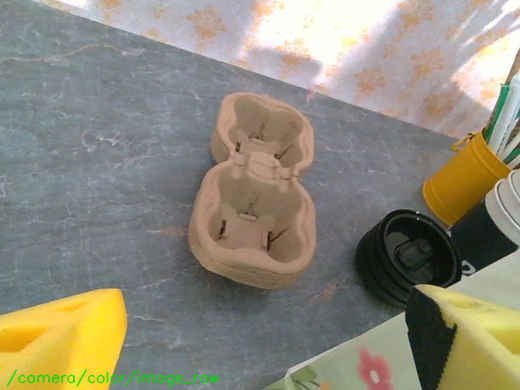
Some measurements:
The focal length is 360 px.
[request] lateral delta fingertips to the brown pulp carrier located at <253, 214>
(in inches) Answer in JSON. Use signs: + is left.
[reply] {"left_in": 0.4}
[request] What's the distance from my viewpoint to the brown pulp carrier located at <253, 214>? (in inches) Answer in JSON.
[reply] {"estimate_in": 13.7}
